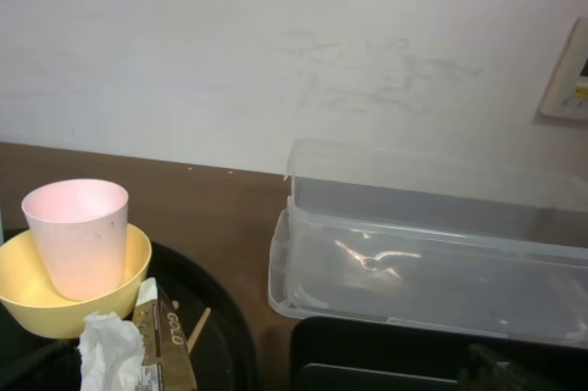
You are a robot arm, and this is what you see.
Relative to the gripper, the yellow bowl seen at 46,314 is on the left.
For the tool tip to get to the shallow black tray seen at 375,370, move it 3.2 inches to the right, 6.4 inches down and 6.2 inches forward.
Measured sideways from the fingers, the position of the pink cup is 6.5 inches to the left.
Looking down the gripper's axis, the fingertips are behind the yellow bowl by 5.5 inches.
